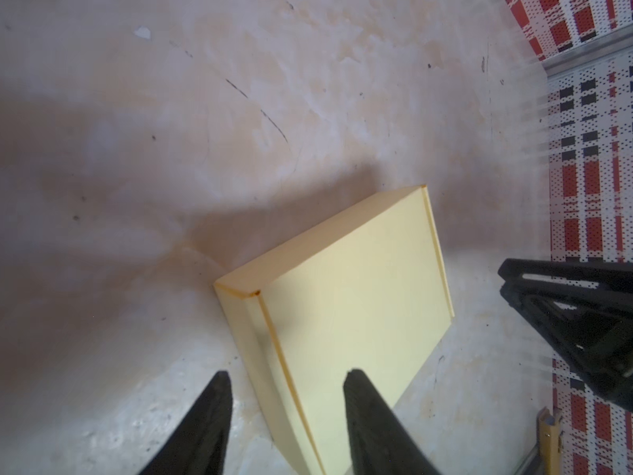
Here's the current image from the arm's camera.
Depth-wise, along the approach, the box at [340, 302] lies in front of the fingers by 4.4 cm.
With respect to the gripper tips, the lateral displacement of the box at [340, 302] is 2.7 cm right.
